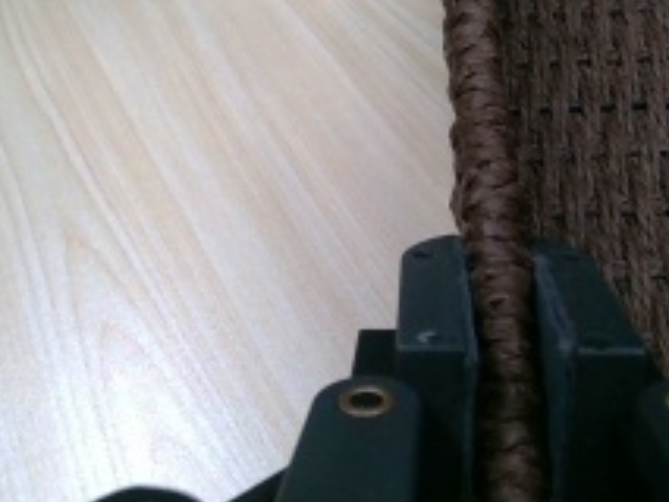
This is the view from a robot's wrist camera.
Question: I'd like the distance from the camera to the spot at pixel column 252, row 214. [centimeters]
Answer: Approximately 24.2 cm.

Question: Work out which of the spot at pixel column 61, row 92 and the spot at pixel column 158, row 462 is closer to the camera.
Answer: The spot at pixel column 158, row 462.

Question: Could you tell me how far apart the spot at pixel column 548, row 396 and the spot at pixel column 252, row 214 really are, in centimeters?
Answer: Approximately 16.9 cm.

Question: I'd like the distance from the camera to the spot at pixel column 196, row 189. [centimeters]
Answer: Approximately 25.0 cm.

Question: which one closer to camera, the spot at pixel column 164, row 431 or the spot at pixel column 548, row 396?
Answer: The spot at pixel column 548, row 396.

